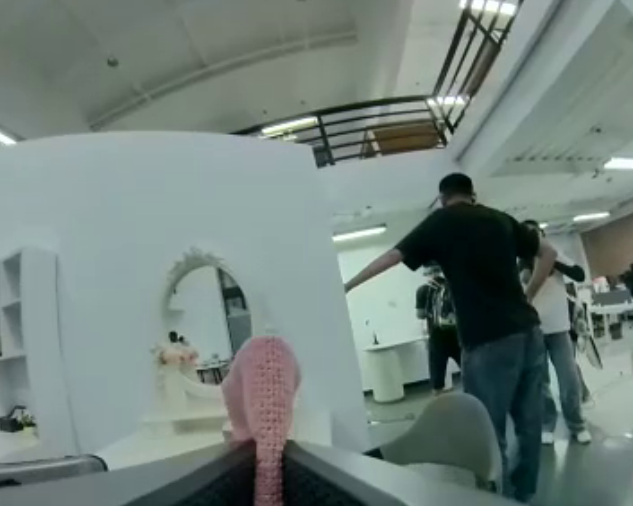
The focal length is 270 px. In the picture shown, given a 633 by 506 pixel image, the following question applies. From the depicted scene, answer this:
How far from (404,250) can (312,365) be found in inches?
26.46

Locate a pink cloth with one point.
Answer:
(266, 465)

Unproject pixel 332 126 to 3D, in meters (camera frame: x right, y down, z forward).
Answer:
(0.218, -1.542, 3.276)

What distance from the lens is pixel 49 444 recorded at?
77.3 cm

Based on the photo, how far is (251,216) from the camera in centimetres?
125.1

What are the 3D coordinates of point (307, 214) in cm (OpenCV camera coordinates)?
(-4.0, -17.9, 126.3)

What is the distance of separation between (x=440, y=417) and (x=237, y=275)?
1.024 metres

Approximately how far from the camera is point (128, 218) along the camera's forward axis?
4.147ft

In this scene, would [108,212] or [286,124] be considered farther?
[286,124]

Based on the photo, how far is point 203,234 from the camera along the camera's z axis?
4.018 ft

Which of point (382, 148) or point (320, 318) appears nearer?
point (320, 318)

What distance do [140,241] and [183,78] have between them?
458.9 centimetres

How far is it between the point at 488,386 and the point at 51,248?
8.209ft

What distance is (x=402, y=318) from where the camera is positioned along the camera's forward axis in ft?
11.960

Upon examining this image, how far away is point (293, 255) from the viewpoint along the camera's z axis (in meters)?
1.207

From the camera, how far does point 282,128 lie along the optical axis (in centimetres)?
333.3

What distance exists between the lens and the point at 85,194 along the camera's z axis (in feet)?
4.340

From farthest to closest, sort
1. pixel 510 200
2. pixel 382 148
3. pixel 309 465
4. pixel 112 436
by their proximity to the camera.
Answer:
pixel 510 200 > pixel 382 148 > pixel 112 436 > pixel 309 465
